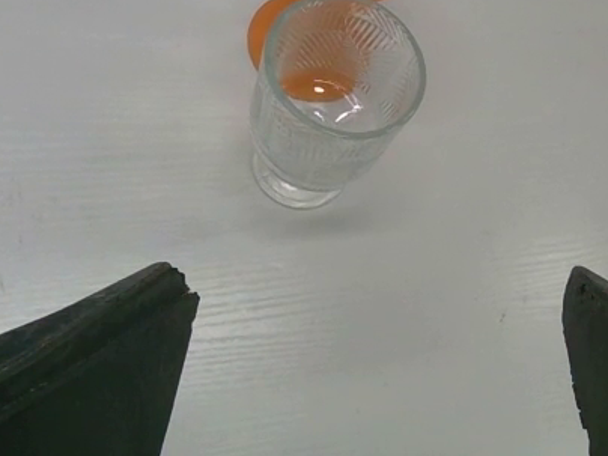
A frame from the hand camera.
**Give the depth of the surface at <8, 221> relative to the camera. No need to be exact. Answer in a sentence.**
From the viewpoint of this photo, the surface at <8, 221> is 34 cm away.

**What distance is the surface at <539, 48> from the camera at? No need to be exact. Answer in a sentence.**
The surface at <539, 48> is at a depth of 42 cm.

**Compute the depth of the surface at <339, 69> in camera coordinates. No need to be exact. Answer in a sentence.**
The distance between the lens and the surface at <339, 69> is 33 cm.

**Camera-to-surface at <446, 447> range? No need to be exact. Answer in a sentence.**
The range from the camera to the surface at <446, 447> is 34 cm.

